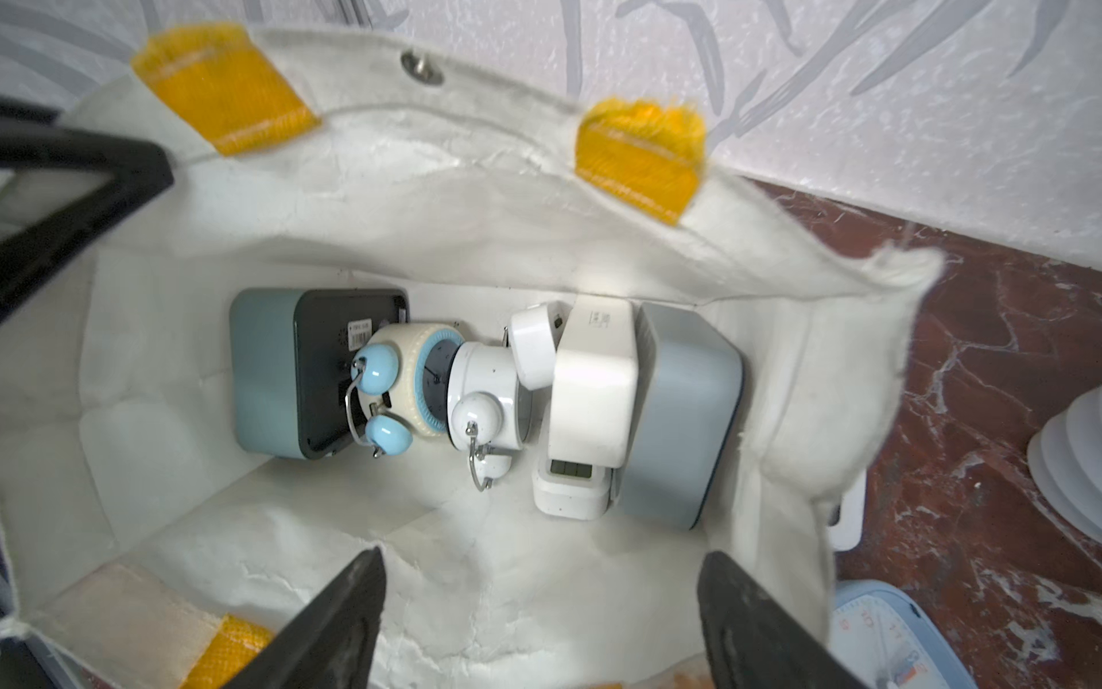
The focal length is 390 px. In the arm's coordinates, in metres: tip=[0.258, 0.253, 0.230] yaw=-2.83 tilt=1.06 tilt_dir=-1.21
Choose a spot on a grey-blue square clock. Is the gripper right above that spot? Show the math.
Grey-blue square clock: pixel (686, 417)
Spot straight below the gripper: (562, 602)
Offset right in the picture ~ 0.066 m
Offset up in the picture ~ 0.070 m
Picture right, in the arm's axes = (cos(yaw), sin(yaw)) = (cos(-2.83), sin(-2.83)) = (-0.952, -0.307)
Picture up, in the arm's axes = (-sin(yaw), cos(yaw)) = (0.307, -0.952)
Move = offset right * picture right + offset up * picture up = 0.066 * (-0.952, -0.307) + 0.070 * (0.307, -0.952) = (-0.041, -0.087) m
Target = tip + move = (0.258, 0.253) + (-0.041, -0.087) = (0.217, 0.166) m
Length of the move = sqrt((-0.041)**2 + (-0.087)**2) = 0.096 m
Lined up (within 0.02 m)? 0.096 >= 0.02, so no
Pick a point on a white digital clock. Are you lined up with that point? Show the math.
White digital clock: pixel (591, 380)
Spot straight below the gripper: (562, 602)
Offset right in the picture ~ 0.021 m
Offset up in the picture ~ 0.094 m
Picture right, in the arm's axes = (cos(yaw), sin(yaw)) = (cos(-2.83), sin(-2.83)) = (-0.952, -0.307)
Picture up, in the arm's axes = (-sin(yaw), cos(yaw)) = (0.307, -0.952)
Move = offset right * picture right + offset up * picture up = 0.021 * (-0.952, -0.307) + 0.094 * (0.307, -0.952) = (0.009, -0.096) m
Target = tip + move = (0.258, 0.253) + (0.009, -0.096) = (0.267, 0.157) m
Length of the move = sqrt(0.009**2 + (-0.096)**2) = 0.096 m
Lined up (within 0.02 m)? 0.096 >= 0.02, so no
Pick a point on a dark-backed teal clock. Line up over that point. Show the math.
Dark-backed teal clock: pixel (269, 369)
Spot straight below the gripper: (562, 602)
Offset right in the picture ~ -0.160 m
Offset up in the picture ~ 0.102 m
Picture right, in the arm's axes = (cos(yaw), sin(yaw)) = (cos(-2.83), sin(-2.83)) = (-0.952, -0.307)
Picture up, in the arm's axes = (-sin(yaw), cos(yaw)) = (0.307, -0.952)
Move = offset right * picture right + offset up * picture up = -0.160 * (-0.952, -0.307) + 0.102 * (0.307, -0.952) = (0.184, -0.048) m
Target = tip + move = (0.258, 0.253) + (0.184, -0.048) = (0.442, 0.205) m
Length of the move = sqrt(0.184**2 + (-0.048)**2) = 0.190 m
Lined up already (within 0.02 m)? 0.190 >= 0.02, so no
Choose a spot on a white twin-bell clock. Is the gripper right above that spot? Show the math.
White twin-bell clock: pixel (483, 380)
Spot straight below the gripper: (562, 602)
Offset right in the picture ~ -0.051 m
Offset up in the picture ~ 0.125 m
Picture right, in the arm's axes = (cos(yaw), sin(yaw)) = (cos(-2.83), sin(-2.83)) = (-0.952, -0.307)
Picture up, in the arm's axes = (-sin(yaw), cos(yaw)) = (0.307, -0.952)
Move = offset right * picture right + offset up * picture up = -0.051 * (-0.952, -0.307) + 0.125 * (0.307, -0.952) = (0.087, -0.103) m
Target = tip + move = (0.258, 0.253) + (0.087, -0.103) = (0.345, 0.150) m
Length of the move = sqrt(0.087**2 + (-0.103)**2) = 0.135 m
Lined up (within 0.02 m)? 0.135 >= 0.02, so no
